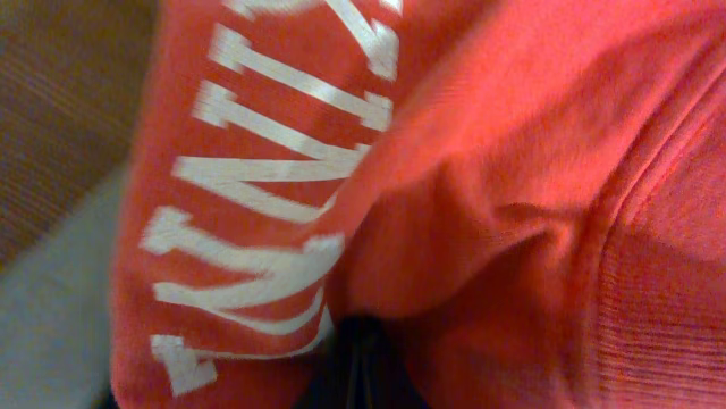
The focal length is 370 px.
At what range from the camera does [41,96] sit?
7.11 inches

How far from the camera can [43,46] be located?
0.623ft

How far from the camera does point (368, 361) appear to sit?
0.229 feet

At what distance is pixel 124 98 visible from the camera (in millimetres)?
176

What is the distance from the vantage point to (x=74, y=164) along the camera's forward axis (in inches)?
6.49

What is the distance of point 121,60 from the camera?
18.4 centimetres

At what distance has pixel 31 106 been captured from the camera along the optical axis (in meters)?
0.180

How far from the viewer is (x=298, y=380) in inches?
3.73

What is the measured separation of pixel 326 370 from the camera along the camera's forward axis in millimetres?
66
